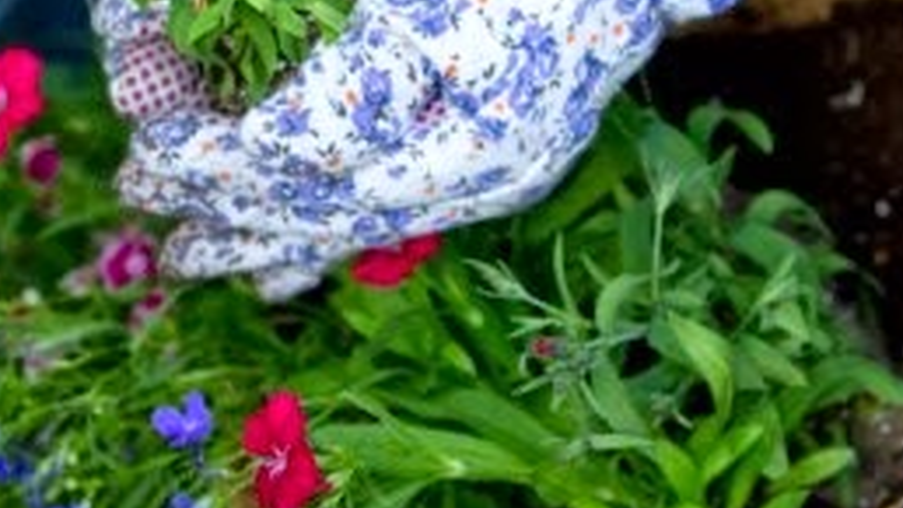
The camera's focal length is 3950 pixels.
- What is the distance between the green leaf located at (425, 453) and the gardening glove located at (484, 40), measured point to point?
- About 0.120 metres
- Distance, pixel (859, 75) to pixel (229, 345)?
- About 0.214 metres
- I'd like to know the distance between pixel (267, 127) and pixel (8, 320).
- About 0.180 metres
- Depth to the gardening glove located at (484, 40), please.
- About 1.074 metres
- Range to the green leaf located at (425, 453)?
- About 1.099 metres
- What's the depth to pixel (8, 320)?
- About 1.223 metres
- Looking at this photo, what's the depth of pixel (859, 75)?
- About 1.231 metres
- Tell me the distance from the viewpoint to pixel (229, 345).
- About 1.205 metres
